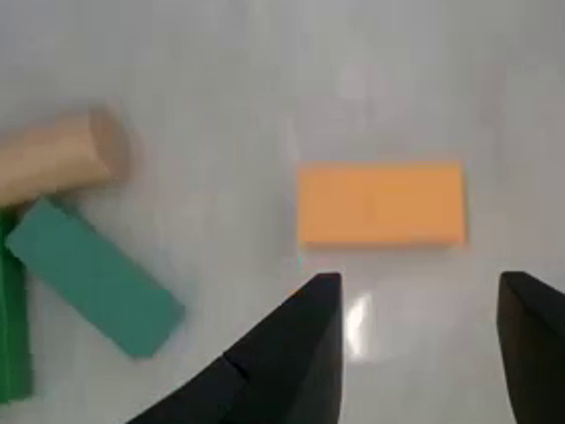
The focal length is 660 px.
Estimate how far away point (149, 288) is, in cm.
24.2
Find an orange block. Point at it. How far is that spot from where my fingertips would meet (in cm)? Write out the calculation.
Where the fingertips would meet: pixel (436, 308), depth ≈ 10.9 cm
Orange block: pixel (379, 209), depth ≈ 23.5 cm
Ahead = object depth − fingertip depth = 23.5 − 10.9 = 12.6 cm
Right of the fingertips ≈ -0.8 cm
Down from the fingertips ≈ -1.4 cm
Straight-line distance = √(ahead² + right² + down²) = √(12.6² + (-0.8)² + (-1.4)²) = 12.7 cm
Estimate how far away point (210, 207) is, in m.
0.26
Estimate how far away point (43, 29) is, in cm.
28.4
